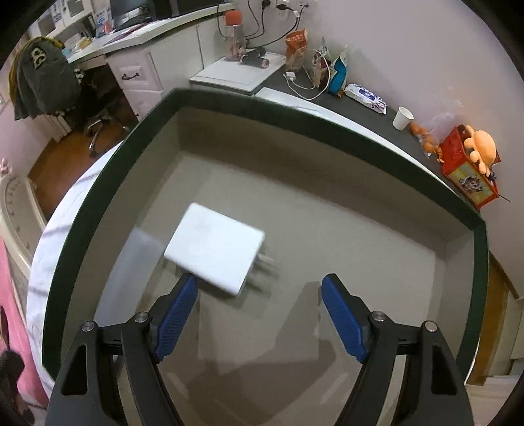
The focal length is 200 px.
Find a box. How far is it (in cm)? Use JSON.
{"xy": [349, 145], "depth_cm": 11.3}
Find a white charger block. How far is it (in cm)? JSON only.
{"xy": [215, 244], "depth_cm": 10.8}
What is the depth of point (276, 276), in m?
0.13
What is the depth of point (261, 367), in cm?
10.7
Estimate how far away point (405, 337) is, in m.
0.06
